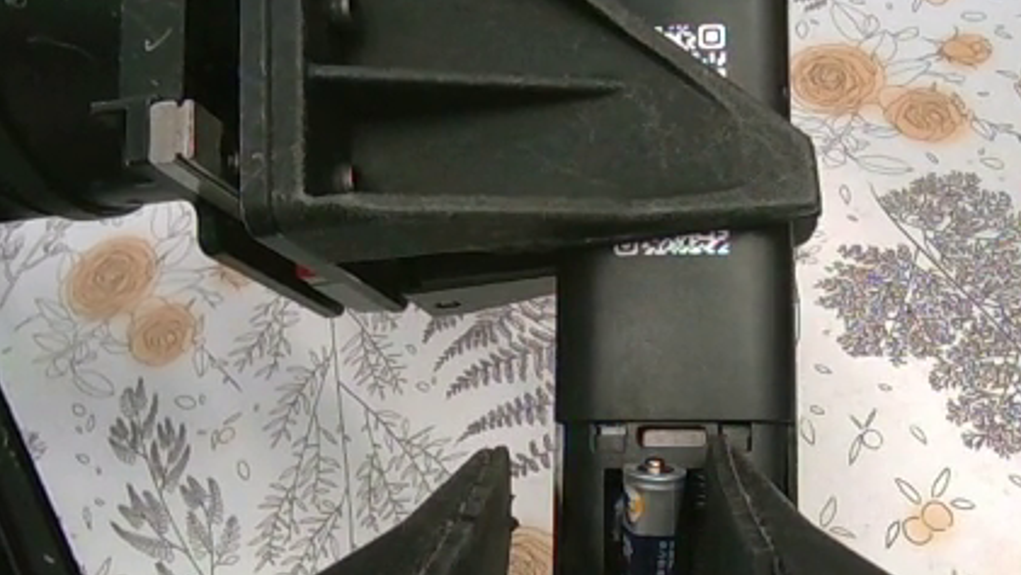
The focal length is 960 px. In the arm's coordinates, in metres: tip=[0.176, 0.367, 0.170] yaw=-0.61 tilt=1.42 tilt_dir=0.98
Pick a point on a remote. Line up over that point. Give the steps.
Remote: at (675, 338)
Going straight down, the gripper lands at: (609, 473)
Gap right in the image: about 0.011 m
Gap up in the image: about 0.019 m
Image right, in the arm's axes = (cos(yaw), sin(yaw)) = (cos(-0.61), sin(-0.61)) = (0.820, -0.573)
Image up, in the arm's axes = (-sin(yaw), cos(yaw)) = (0.573, 0.820)
Move = gap right * image right + gap up * image up = 0.011 * (0.820, -0.573) + 0.019 * (0.573, 0.820) = (0.020, 0.009) m
Target = tip + move = (0.176, 0.367) + (0.020, 0.009) = (0.196, 0.376) m
Distance to move = sqrt(0.020^2 + 0.009^2) = 0.022 m
Lined up already (within 0.02 m)? 0.022 >= 0.02, so no
